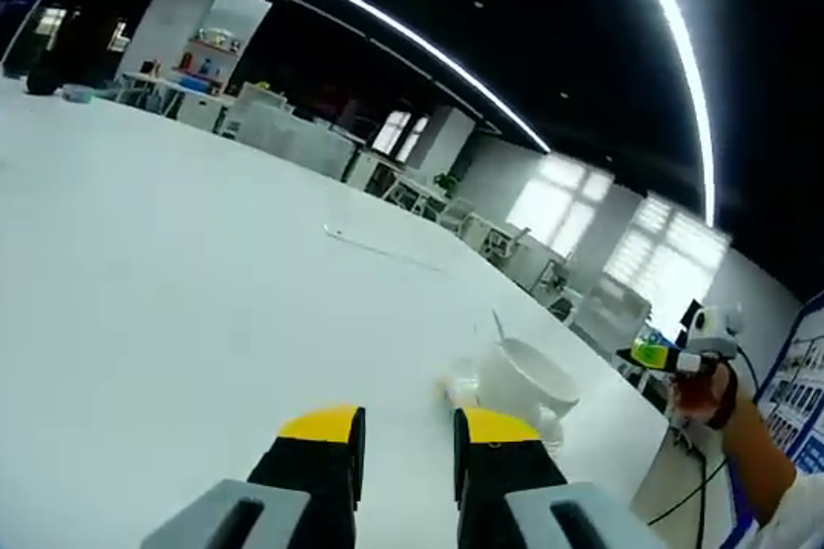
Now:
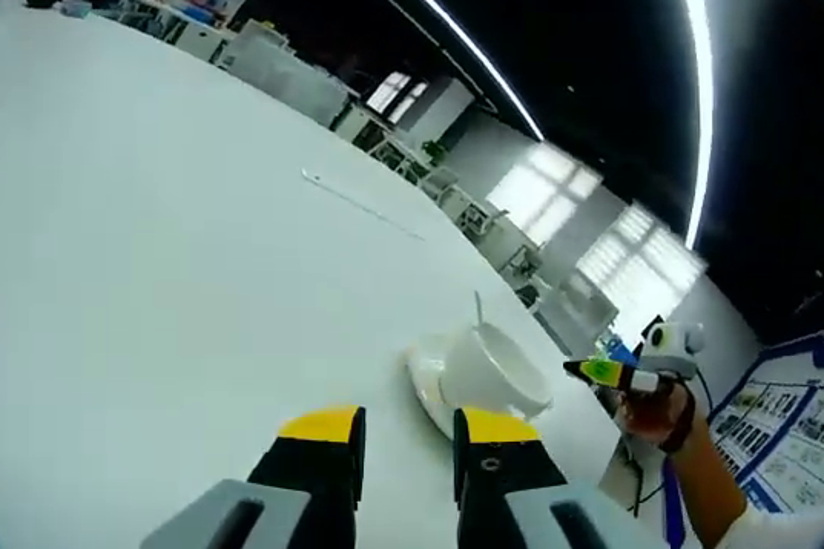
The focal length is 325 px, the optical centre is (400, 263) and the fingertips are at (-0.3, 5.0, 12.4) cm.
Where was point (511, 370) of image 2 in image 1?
[538, 375]
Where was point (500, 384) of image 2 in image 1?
[530, 389]
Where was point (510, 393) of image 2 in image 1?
[540, 396]
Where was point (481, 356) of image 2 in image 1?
[508, 368]
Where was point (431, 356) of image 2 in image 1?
[464, 376]
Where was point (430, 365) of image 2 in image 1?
[464, 385]
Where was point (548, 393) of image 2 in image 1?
[576, 391]
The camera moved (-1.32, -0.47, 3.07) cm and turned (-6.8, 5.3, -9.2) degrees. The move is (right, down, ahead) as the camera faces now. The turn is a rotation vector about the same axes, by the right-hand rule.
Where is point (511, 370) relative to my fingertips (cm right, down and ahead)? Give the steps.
Same point in image 1: (538, 375)
Lens distortion: too large to triangulate
Estimated depth: about 27.3 cm
Right of the camera: about 10.2 cm
Down from the camera: about 9.8 cm
Offset = (right, down, depth) - fingertips = (10.2, 9.8, 27.3) - (-0.3, 5.0, 12.4) = (10.5, 4.8, 14.9) cm
Is that point where the fingertips would close? no
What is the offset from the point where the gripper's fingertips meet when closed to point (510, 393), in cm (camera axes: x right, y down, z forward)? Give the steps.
Same point in image 1: (540, 396)
Lens distortion: too large to triangulate
Estimated depth: about 21.7 cm
Right of the camera: about 8.1 cm
Down from the camera: about 9.7 cm
Offset = (right, down, depth) - fingertips = (8.1, 9.7, 21.7) - (-0.3, 5.0, 12.4) = (8.4, 4.7, 9.3) cm
Is that point where the fingertips would close? no
